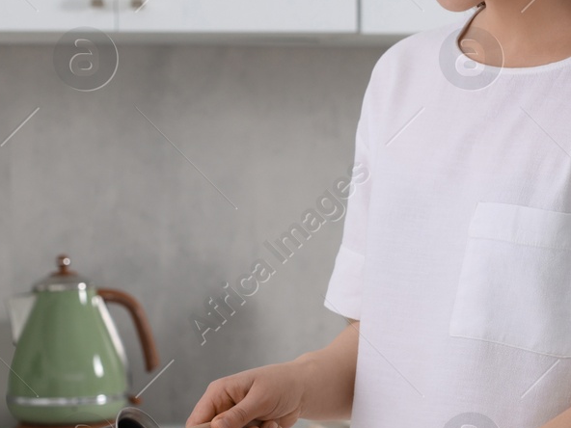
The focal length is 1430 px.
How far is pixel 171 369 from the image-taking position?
2499mm

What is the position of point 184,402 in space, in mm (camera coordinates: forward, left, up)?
(2507, 178, -332)

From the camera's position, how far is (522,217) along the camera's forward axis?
1.17 m

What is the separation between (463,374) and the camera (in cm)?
118

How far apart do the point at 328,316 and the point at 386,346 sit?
1315 millimetres

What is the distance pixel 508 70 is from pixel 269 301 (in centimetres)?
137

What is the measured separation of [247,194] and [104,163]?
0.26 meters

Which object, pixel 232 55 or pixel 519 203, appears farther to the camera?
pixel 232 55

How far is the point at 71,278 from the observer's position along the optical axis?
90.4 inches

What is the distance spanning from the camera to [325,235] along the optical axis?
258 cm

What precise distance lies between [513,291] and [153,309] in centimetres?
142

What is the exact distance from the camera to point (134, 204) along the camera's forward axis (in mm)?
2508

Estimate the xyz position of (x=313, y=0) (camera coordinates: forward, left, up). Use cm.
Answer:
(219, -4, 33)

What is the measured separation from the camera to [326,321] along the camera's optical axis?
256 cm

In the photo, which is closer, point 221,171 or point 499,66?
point 499,66

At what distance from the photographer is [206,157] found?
8.31 feet

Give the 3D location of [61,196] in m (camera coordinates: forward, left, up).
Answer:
(2.49, 0.39, 0.03)

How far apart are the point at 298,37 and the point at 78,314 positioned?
0.56 metres

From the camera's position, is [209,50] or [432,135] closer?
[432,135]

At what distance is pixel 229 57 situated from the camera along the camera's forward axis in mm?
2541

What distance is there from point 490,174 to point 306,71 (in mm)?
1387
